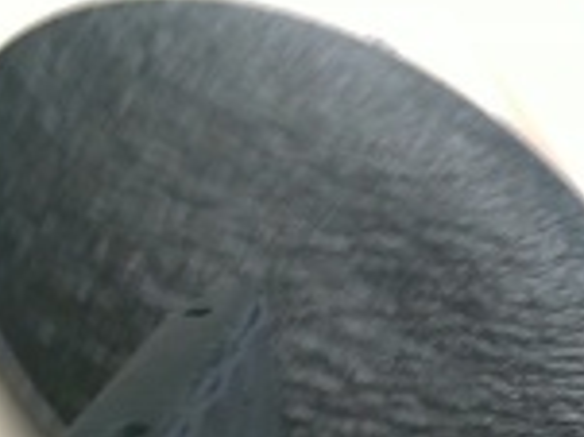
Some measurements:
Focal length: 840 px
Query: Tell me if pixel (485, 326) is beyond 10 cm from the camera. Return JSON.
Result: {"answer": true}
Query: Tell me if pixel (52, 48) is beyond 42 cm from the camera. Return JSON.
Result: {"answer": false}
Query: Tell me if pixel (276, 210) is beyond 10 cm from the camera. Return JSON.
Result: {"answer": true}
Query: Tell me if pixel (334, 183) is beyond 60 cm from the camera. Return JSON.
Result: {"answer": false}
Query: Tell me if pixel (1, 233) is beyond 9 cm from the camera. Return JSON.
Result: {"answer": true}
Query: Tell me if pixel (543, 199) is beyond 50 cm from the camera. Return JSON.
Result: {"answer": false}
